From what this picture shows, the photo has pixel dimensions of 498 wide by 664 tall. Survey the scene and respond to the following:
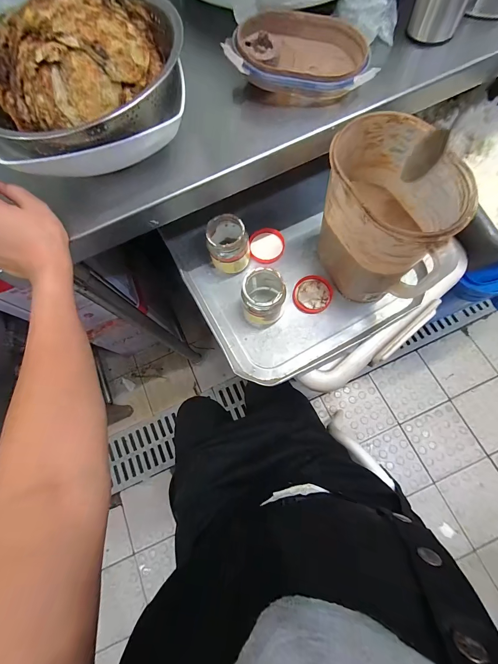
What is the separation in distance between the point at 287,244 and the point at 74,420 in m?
0.417

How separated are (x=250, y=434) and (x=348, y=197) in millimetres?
461

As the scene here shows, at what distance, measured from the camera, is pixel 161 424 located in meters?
1.095

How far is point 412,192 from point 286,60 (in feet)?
0.789

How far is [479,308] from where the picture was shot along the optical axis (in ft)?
3.544

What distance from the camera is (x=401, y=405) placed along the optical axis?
1.029 m

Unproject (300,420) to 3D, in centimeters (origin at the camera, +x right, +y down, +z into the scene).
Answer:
(10.3, 17.9, 57.8)

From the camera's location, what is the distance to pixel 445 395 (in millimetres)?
1026

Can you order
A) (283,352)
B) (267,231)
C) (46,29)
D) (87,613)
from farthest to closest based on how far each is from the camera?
(267,231) → (283,352) → (46,29) → (87,613)

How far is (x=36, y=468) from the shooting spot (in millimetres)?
219

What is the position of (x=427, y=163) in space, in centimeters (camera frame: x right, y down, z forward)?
(19.4, -18.4, 31.2)

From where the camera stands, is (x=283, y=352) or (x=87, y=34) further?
(x=283, y=352)

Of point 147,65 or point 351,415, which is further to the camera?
point 351,415

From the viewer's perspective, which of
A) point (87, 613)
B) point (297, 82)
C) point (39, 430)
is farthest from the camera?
point (297, 82)

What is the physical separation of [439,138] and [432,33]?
0.223 m

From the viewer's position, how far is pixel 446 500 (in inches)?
36.50

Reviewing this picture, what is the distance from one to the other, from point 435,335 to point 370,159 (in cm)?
92.0

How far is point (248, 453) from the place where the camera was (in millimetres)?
560

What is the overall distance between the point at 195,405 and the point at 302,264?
397 mm

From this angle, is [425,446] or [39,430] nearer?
[39,430]

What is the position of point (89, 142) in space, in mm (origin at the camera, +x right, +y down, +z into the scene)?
(-158, -189, 285)

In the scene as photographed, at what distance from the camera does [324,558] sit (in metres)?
0.252

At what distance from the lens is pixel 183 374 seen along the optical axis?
1131 mm
